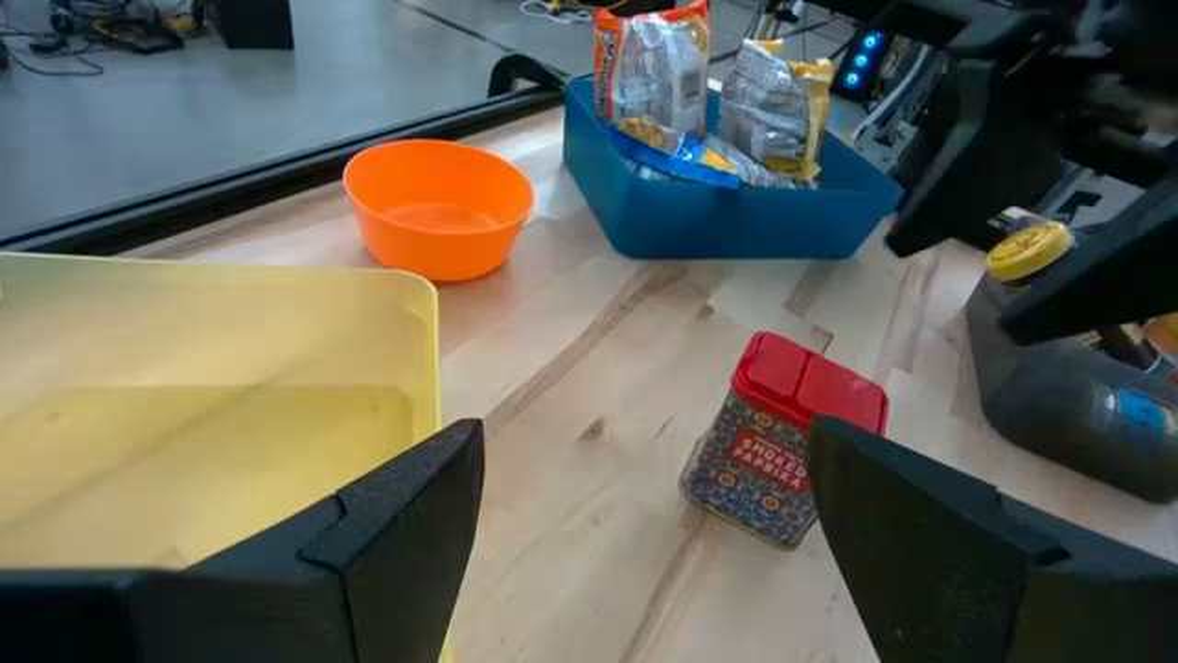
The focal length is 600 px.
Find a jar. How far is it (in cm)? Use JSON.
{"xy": [746, 479], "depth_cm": 27.8}
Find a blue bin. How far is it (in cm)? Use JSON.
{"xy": [669, 220], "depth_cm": 43.0}
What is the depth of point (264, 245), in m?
0.368
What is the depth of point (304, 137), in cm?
220.3
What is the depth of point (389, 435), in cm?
28.8
